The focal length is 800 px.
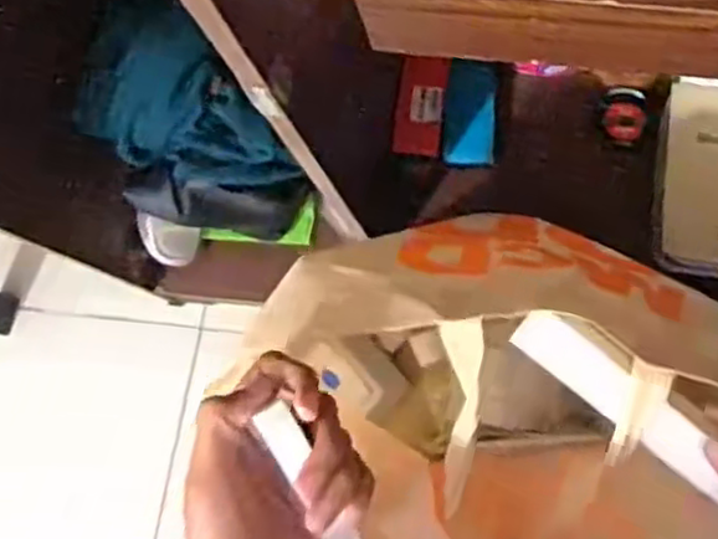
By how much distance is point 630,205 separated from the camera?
734mm

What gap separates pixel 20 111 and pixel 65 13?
124mm

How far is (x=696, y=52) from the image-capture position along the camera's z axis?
0.379 m

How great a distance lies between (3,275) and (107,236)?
274 mm

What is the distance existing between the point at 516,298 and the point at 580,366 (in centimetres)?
5.8

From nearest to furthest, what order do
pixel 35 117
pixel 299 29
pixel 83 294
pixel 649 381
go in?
pixel 649 381, pixel 299 29, pixel 35 117, pixel 83 294

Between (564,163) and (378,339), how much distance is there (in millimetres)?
259

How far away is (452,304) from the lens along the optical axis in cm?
45.8

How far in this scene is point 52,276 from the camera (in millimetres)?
1367

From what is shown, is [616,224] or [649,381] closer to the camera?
[649,381]

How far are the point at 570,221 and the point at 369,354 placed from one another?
0.245m

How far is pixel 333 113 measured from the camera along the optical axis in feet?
2.485

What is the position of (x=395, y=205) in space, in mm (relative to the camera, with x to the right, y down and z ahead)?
(38, -63, 787)

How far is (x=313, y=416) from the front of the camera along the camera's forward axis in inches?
15.44

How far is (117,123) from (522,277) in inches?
24.44

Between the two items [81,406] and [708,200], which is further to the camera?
[81,406]

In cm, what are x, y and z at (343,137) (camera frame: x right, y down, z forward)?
(-1.2, -12.6, 76.6)

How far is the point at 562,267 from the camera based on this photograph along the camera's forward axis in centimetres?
48.9

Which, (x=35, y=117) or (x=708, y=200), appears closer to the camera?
(x=708, y=200)

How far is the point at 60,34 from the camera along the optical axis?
978 millimetres

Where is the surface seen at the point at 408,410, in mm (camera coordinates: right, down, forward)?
(42, 110, 655)

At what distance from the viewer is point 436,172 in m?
0.778

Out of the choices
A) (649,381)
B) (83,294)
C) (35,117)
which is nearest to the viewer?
(649,381)
